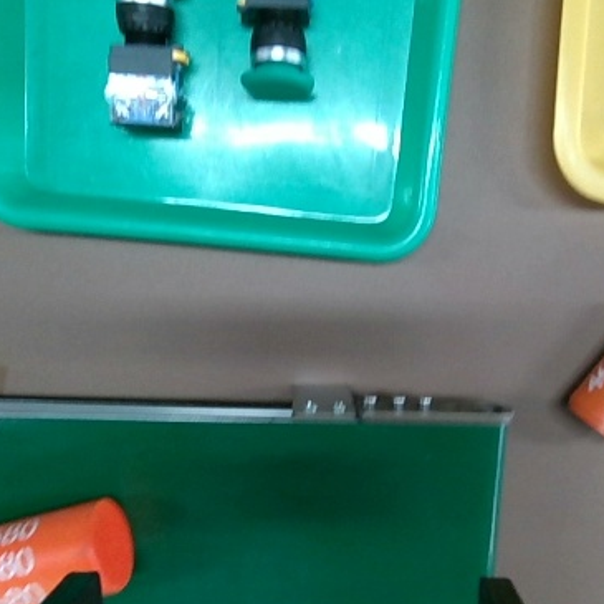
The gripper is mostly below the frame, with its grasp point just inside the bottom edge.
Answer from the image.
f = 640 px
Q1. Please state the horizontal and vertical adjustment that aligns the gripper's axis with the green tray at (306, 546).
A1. 0.4 cm to the left / 5.9 cm down

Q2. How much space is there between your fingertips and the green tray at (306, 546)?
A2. 18.0 cm

